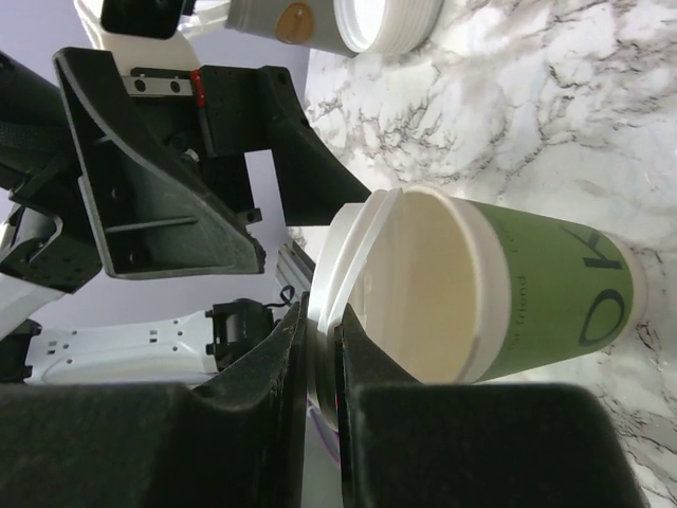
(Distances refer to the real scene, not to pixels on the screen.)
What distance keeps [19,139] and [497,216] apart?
0.258m

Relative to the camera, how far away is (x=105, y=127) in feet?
0.551

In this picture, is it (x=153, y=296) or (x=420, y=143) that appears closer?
(x=420, y=143)

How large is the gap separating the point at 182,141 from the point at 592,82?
8.88 inches

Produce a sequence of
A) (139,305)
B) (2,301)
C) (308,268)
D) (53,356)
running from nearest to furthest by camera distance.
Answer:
(2,301) → (53,356) → (308,268) → (139,305)

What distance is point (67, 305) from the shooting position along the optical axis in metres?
0.702

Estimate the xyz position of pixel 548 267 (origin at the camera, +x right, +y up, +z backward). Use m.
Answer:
(0.076, -0.004, -0.151)

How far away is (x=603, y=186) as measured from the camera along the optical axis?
0.210 metres

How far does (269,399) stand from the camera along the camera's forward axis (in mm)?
66

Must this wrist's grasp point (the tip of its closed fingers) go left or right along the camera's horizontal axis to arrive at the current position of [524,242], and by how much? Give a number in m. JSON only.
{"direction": "right", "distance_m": 0.072}

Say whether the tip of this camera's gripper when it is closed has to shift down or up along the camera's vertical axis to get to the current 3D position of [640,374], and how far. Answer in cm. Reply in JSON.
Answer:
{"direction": "down", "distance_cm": 3.5}

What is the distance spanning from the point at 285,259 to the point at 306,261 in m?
0.129

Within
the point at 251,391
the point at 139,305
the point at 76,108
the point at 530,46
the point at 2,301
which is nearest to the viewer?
the point at 251,391

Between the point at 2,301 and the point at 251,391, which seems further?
the point at 2,301

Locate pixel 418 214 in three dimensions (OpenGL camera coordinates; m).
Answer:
(0.030, 0.016, -0.162)

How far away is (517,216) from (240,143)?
16.5 centimetres

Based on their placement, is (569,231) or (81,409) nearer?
(81,409)

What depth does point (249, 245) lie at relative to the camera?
16.0cm

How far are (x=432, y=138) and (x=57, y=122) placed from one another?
269 millimetres

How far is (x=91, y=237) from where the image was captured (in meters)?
0.296

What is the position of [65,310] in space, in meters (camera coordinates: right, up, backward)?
(-0.471, -0.093, -0.701)

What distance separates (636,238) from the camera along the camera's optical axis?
7.64 inches

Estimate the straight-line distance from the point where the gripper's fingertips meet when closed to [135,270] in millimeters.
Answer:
98

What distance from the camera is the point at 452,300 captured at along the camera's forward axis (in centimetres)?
14.6

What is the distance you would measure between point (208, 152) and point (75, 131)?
0.250 ft

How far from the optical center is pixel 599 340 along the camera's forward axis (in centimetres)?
17.9

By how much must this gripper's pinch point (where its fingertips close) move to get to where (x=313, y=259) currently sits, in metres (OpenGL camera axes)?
(-0.036, 0.014, -0.484)
